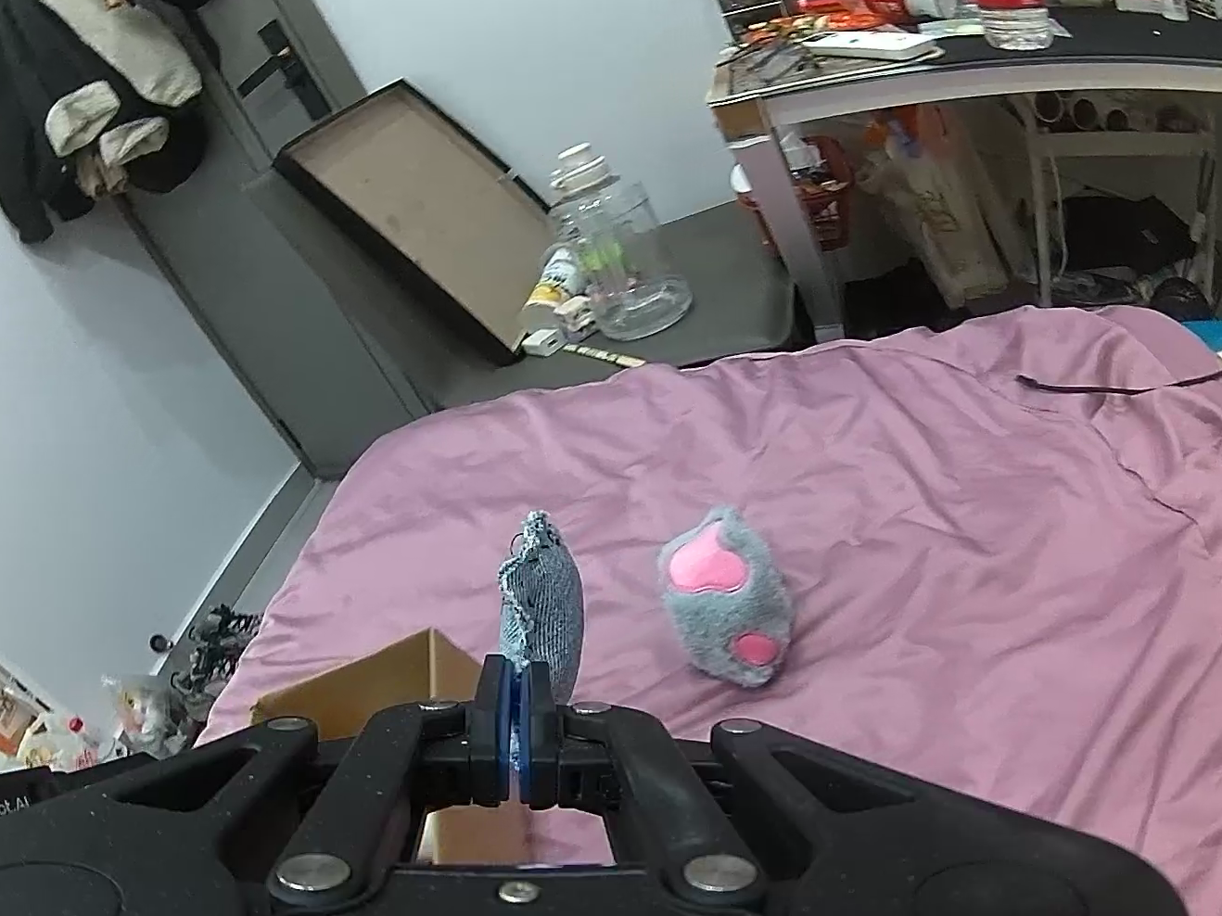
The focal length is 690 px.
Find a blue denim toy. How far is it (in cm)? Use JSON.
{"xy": [543, 604], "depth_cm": 15.3}
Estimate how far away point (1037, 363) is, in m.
0.405
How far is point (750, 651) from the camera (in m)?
0.348
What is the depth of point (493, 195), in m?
1.000
